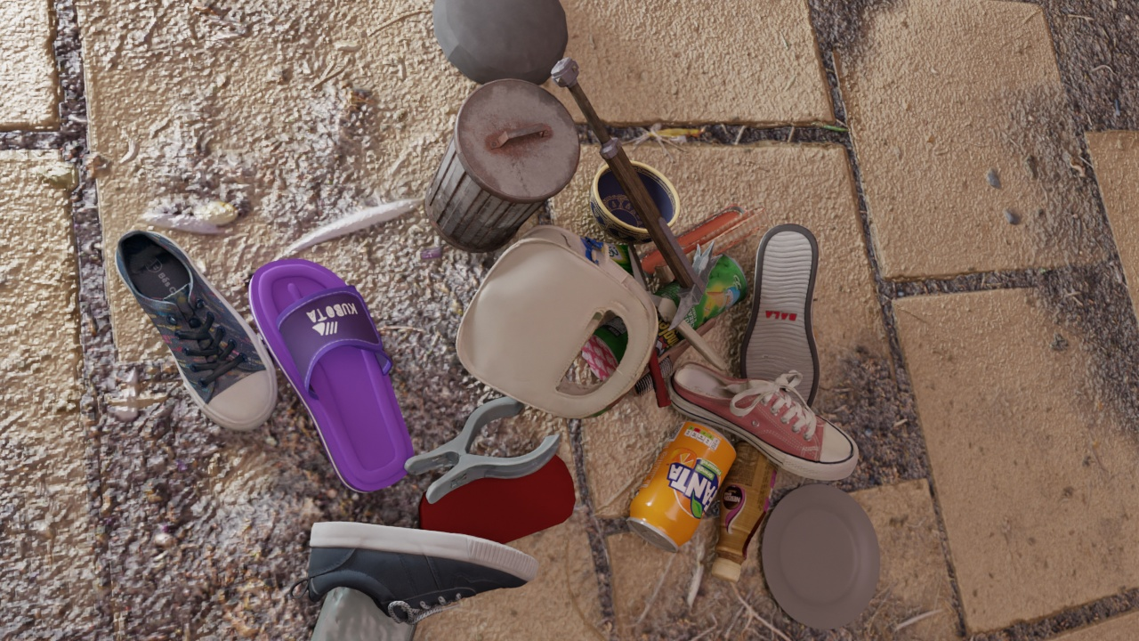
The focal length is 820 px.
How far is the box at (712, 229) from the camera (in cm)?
105.4
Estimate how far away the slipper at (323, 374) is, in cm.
84.7
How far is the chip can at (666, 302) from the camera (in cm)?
100.6
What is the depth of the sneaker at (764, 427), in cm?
97.2
